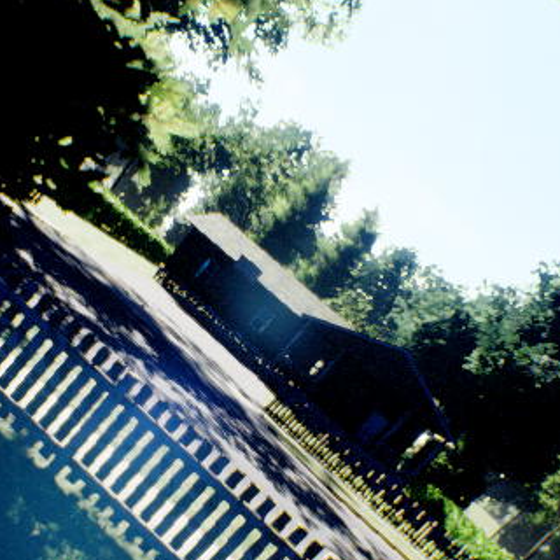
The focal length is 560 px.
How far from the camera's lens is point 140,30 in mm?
7561

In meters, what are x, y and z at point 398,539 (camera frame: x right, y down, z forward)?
(3.90, 8.68, 18.04)

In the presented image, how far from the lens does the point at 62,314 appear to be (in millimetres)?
5266

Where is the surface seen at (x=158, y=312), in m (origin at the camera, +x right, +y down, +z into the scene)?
(-5.19, 1.45, 23.33)

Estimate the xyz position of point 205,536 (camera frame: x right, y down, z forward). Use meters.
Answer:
(-0.70, 2.43, 4.96)

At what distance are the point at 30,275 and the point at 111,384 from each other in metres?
7.55

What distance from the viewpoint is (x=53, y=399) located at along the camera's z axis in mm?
6440

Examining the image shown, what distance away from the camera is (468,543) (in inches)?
1200

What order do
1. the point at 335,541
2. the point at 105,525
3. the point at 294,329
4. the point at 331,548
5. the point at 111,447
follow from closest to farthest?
the point at 105,525, the point at 111,447, the point at 331,548, the point at 335,541, the point at 294,329

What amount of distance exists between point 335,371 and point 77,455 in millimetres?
31972

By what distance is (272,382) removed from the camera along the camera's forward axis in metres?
38.2

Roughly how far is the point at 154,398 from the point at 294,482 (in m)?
5.17

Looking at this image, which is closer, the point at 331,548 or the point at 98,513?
the point at 98,513

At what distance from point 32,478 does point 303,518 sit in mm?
7743

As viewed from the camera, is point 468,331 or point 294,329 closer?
point 294,329

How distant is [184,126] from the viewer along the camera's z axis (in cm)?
657

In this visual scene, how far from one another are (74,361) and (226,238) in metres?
34.3

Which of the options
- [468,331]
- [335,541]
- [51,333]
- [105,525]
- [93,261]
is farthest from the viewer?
[468,331]

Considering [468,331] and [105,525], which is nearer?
[105,525]

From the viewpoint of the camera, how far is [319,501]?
14117 millimetres

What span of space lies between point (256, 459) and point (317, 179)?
208ft

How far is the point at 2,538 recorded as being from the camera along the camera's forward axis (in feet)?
12.1

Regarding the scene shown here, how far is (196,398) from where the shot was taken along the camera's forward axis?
13.6 meters
